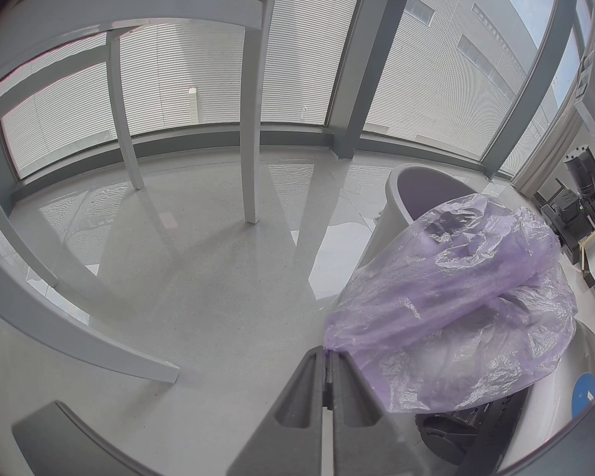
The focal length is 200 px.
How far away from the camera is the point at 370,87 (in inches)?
19.32

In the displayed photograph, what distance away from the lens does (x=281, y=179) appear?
21.44 inches

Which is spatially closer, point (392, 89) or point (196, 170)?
point (196, 170)

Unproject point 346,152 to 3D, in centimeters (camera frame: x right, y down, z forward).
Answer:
(16.7, -30.4, 65.6)

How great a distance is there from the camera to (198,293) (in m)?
0.312

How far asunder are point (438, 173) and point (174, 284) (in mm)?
457

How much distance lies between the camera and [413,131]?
805mm

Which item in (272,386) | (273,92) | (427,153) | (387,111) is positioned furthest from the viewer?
(427,153)

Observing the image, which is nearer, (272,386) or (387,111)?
(272,386)

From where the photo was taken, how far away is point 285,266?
0.368 meters

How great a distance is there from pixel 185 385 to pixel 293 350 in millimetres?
167

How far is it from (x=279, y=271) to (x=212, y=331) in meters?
0.153

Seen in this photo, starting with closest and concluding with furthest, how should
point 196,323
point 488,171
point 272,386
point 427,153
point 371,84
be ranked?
point 272,386 < point 196,323 < point 371,84 < point 427,153 < point 488,171

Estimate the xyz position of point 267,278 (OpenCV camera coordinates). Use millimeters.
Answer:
(-54, 71, 348)

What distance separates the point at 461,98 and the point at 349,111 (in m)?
0.759

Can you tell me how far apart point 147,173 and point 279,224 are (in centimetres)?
45.4

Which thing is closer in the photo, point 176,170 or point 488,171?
point 176,170

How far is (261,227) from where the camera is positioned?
423 millimetres

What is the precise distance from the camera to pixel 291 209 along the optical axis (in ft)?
1.542

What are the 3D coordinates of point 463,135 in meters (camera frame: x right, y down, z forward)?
(0.998, -0.653, 0.877)

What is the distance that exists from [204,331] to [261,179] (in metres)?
0.406

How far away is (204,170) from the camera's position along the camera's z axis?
1.783 ft

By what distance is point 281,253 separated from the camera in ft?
1.264
